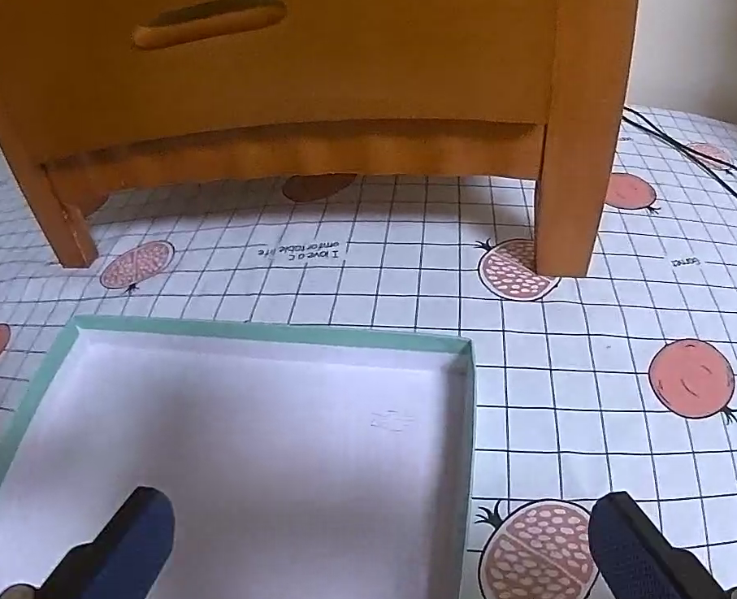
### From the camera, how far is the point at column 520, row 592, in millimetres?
About 206 millimetres

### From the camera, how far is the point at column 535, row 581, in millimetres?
About 209 millimetres

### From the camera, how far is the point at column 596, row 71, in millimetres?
About 242 millimetres

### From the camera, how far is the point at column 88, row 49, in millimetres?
About 261 millimetres

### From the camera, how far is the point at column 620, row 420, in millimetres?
About 268 millimetres

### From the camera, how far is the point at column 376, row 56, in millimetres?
About 255 millimetres

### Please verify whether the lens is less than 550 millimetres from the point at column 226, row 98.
Yes

